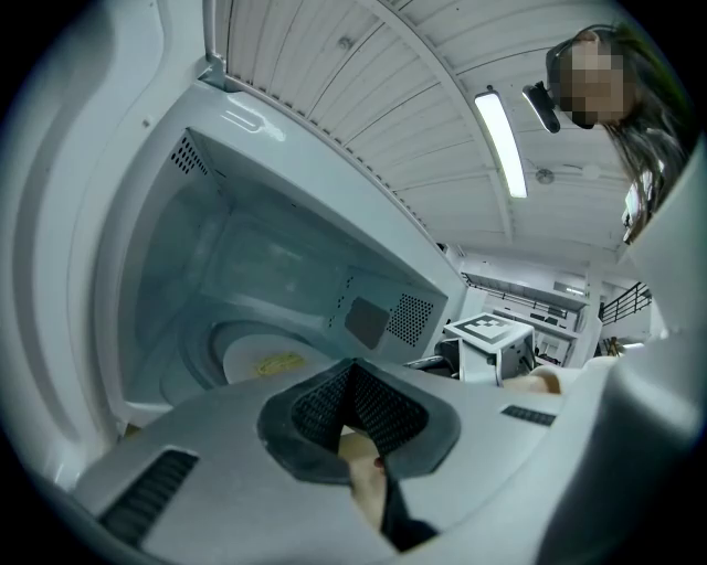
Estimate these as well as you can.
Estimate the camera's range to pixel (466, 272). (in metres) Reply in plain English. Close to 2.55 metres.
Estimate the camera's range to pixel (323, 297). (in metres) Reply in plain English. Close to 0.41 metres.
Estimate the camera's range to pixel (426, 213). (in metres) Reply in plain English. Close to 3.24 metres.
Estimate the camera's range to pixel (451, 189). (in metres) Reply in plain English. Close to 2.27 metres.
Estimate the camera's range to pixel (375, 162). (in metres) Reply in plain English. Close to 2.51 metres.
